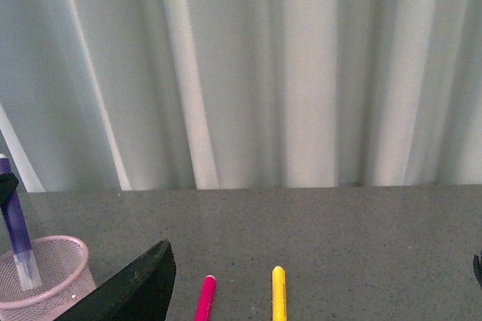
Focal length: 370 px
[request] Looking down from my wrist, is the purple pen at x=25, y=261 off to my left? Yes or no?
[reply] Yes
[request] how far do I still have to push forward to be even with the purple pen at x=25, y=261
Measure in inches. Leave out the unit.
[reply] 7.3
